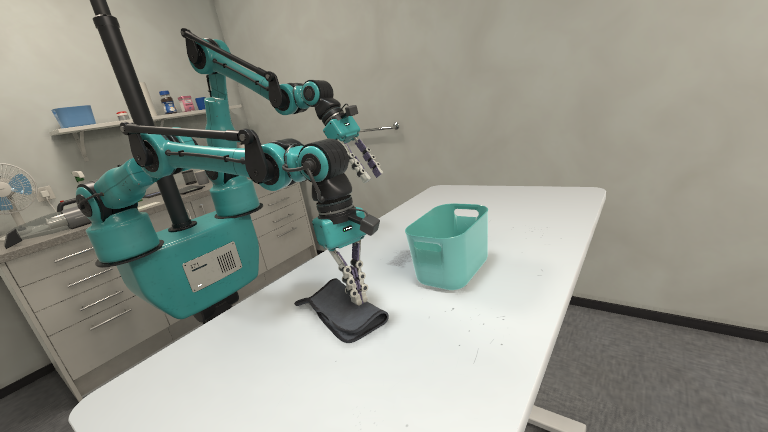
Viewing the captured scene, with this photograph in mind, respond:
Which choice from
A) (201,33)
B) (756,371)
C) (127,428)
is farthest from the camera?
(201,33)

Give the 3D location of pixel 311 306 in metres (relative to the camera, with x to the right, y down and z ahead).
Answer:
(-0.145, 0.181, 0.697)

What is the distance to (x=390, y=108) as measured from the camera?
2.26 meters

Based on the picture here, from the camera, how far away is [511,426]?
1.279ft

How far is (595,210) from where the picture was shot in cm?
91.0

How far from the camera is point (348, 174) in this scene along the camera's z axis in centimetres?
268.8

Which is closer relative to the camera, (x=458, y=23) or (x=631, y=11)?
(x=631, y=11)

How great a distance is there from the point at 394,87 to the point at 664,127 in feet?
4.59

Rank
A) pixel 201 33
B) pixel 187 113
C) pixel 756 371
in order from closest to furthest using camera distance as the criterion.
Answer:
pixel 756 371 → pixel 187 113 → pixel 201 33

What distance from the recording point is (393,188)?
247.8 centimetres

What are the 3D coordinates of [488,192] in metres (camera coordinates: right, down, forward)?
(0.362, -0.081, 1.203)

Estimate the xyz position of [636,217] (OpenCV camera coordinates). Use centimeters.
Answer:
(121.4, 0.7, 167.0)

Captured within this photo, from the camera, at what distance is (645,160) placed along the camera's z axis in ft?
5.15

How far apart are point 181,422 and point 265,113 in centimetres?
289.1

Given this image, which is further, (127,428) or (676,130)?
(676,130)

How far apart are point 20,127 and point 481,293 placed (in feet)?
9.18

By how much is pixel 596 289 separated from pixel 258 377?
6.342 feet

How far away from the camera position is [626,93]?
152.6 cm

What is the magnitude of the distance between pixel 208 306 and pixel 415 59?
1691 millimetres

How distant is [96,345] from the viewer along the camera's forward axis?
192.8 centimetres

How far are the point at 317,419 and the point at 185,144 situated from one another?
582 millimetres

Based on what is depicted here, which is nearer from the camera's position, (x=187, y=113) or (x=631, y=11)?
(x=631, y=11)

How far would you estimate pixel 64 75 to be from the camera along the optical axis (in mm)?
2188
